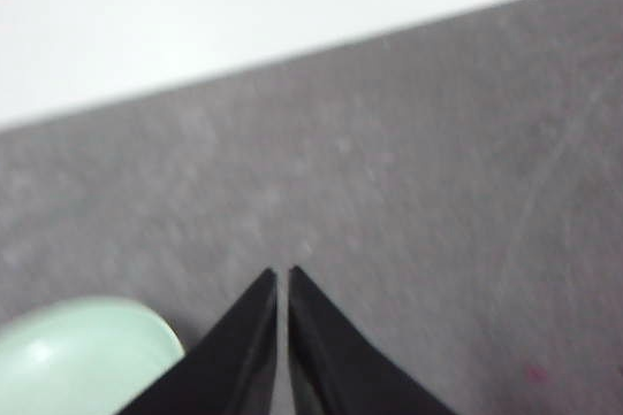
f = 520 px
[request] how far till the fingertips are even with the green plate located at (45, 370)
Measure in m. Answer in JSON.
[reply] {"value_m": 0.160}
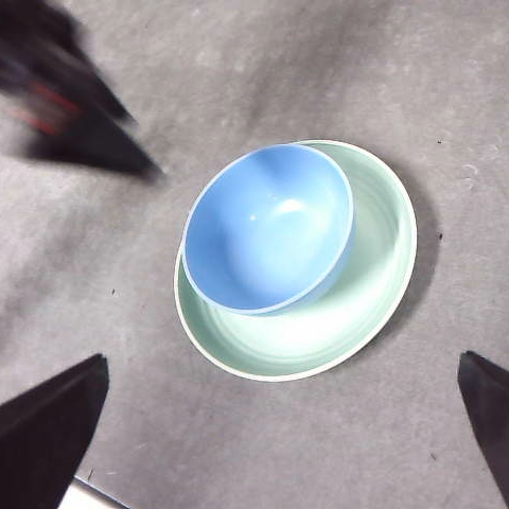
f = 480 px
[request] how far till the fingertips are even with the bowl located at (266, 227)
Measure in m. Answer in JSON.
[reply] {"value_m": 0.284}
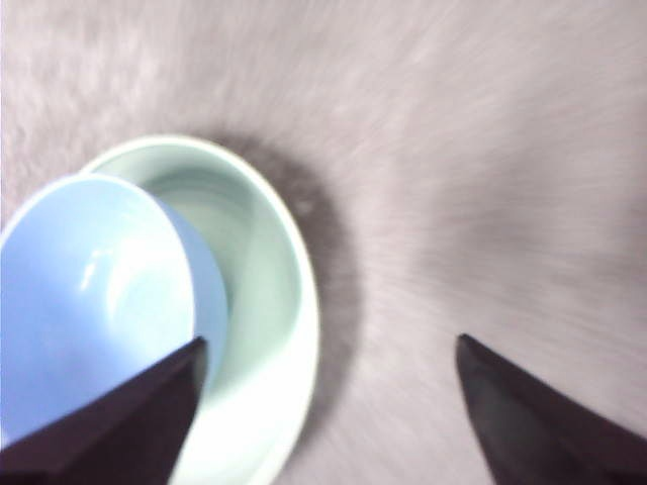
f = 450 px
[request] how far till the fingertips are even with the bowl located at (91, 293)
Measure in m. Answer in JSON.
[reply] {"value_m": 0.121}
